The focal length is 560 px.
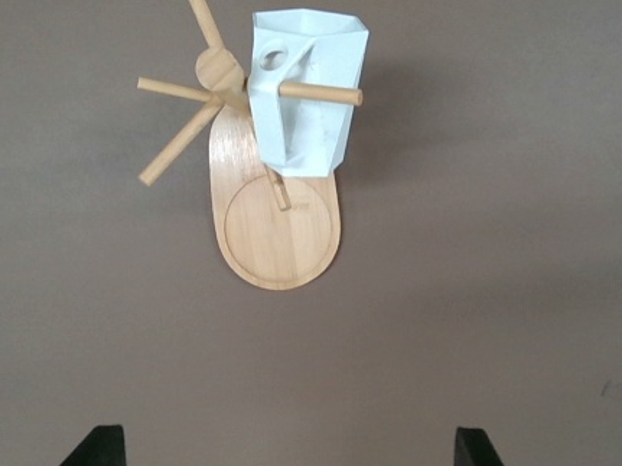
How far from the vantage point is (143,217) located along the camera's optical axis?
0.629m

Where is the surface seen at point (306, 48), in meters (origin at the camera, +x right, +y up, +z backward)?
(-0.002, 0.113, -0.346)

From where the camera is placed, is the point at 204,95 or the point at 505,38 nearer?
the point at 204,95

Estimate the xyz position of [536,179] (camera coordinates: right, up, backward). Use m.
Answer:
(0.250, 0.059, -0.615)

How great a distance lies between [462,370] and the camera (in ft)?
2.099

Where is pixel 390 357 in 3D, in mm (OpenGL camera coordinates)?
(92, -143, -640)

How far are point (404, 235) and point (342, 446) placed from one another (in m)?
0.260

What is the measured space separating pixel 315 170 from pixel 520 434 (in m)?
0.453

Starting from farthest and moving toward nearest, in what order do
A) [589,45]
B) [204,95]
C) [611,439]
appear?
1. [611,439]
2. [589,45]
3. [204,95]

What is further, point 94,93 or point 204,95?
point 94,93

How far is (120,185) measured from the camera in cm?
62.6

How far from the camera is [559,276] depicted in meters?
0.626

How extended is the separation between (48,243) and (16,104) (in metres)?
0.154

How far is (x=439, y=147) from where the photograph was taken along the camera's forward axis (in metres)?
0.614

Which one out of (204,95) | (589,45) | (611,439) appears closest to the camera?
(204,95)

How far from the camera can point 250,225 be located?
618 mm

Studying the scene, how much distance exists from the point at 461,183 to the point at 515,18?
0.608 feet

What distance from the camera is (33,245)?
2.081 feet

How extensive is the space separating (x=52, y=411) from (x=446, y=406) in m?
0.463

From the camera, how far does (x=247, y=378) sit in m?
0.646

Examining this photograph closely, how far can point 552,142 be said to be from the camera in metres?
0.611

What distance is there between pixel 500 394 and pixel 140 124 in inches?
20.10
